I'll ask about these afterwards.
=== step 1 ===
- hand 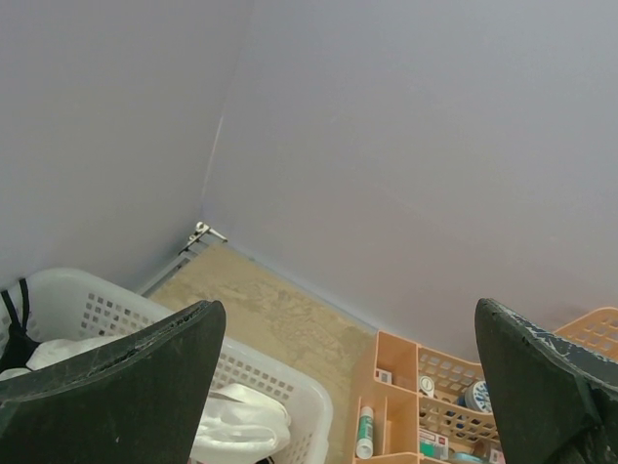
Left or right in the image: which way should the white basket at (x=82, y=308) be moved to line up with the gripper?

Right.

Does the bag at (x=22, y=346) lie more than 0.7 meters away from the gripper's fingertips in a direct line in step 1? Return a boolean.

False

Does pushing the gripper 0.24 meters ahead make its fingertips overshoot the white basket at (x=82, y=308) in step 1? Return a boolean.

True

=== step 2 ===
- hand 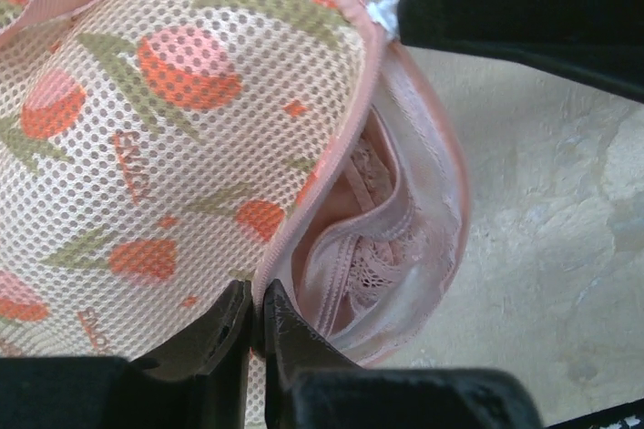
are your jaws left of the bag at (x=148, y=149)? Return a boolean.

False

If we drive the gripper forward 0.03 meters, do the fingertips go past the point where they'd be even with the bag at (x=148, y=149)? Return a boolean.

True

